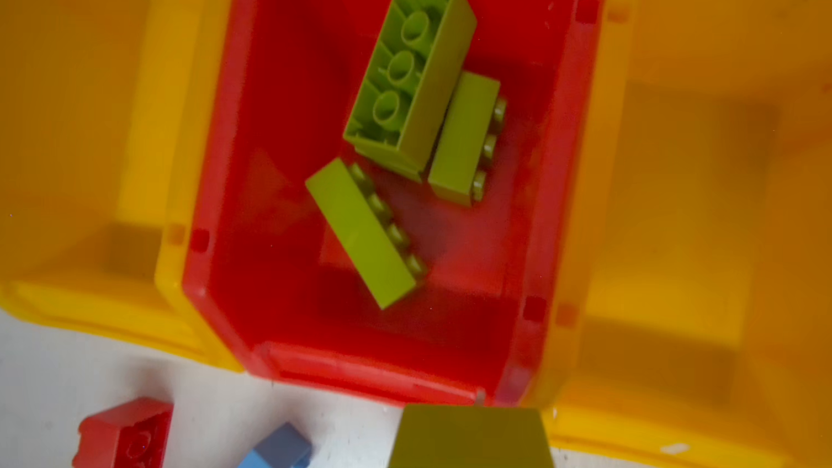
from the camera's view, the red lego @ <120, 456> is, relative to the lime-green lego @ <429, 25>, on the left.
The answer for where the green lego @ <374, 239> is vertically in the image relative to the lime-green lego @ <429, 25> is down.
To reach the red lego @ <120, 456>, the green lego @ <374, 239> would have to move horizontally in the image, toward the left.
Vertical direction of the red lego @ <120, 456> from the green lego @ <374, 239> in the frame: down
